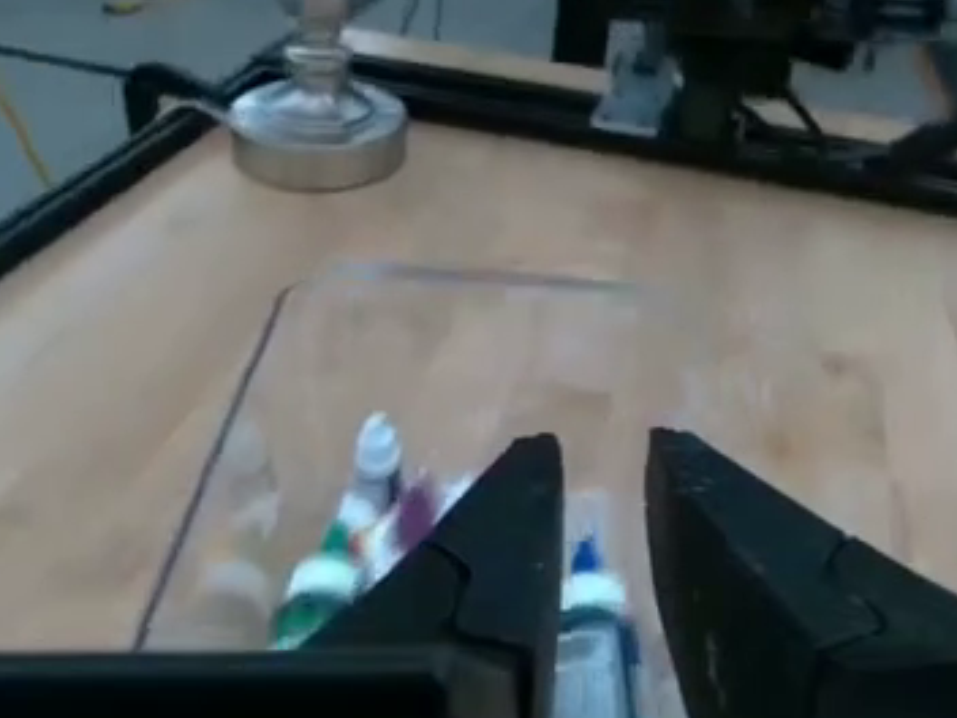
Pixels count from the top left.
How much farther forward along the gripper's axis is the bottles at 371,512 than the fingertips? approximately 21.8 cm
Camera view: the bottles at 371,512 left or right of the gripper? left
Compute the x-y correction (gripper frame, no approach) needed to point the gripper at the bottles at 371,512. left: 7.0 cm, down: 15.4 cm
